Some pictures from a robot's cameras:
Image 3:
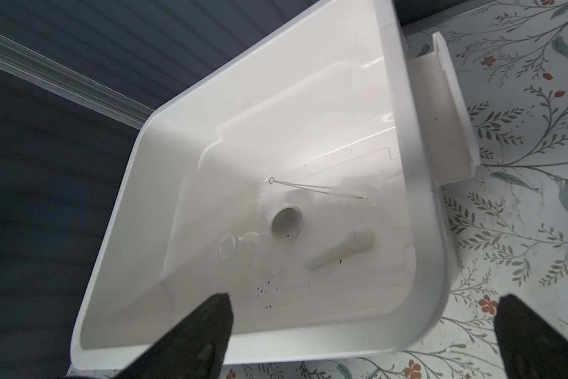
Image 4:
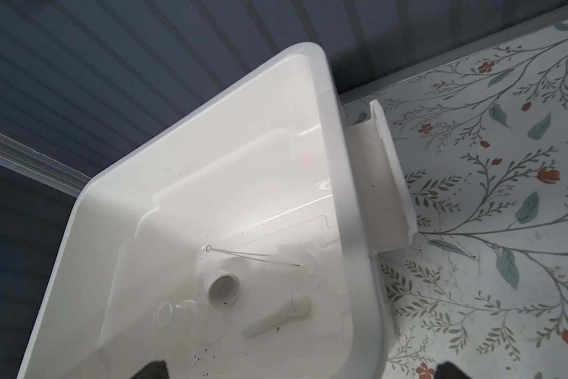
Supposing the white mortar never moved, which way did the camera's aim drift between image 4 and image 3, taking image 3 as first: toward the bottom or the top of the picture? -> the top
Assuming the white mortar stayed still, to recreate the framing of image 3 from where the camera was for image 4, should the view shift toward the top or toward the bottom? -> toward the bottom
